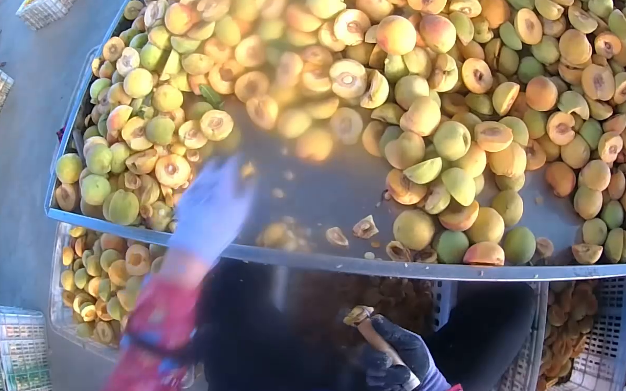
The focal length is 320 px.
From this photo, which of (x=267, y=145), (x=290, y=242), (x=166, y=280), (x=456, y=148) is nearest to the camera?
(x=166, y=280)

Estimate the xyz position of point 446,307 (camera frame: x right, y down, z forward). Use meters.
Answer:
(0.254, 0.214, 0.549)

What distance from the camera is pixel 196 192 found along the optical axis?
1.180 ft

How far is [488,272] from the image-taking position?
401mm

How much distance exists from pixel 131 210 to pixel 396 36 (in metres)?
0.514

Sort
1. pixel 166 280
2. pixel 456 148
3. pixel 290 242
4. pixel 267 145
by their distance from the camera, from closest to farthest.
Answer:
pixel 166 280
pixel 456 148
pixel 290 242
pixel 267 145

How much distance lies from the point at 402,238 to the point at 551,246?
0.878 feet

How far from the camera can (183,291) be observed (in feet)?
1.072

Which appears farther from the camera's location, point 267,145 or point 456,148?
point 267,145

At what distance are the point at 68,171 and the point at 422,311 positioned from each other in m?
0.813

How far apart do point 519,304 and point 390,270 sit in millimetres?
246

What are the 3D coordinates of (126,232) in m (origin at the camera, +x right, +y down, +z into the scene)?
(-0.333, 0.069, 0.506)

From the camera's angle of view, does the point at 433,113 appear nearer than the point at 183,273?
No

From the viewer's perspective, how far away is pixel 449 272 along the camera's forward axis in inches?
16.18

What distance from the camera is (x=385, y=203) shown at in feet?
1.655

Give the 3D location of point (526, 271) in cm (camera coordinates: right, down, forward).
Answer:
(31.9, 11.5, 39.4)

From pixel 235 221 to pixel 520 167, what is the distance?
1.425 ft

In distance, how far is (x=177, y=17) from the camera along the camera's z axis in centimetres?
50.5

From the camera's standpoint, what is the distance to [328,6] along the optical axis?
0.462 metres

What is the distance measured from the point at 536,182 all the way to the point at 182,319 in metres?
0.593

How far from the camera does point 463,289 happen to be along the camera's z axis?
535mm

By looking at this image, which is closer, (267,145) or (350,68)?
(350,68)

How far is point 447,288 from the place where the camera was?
560 mm
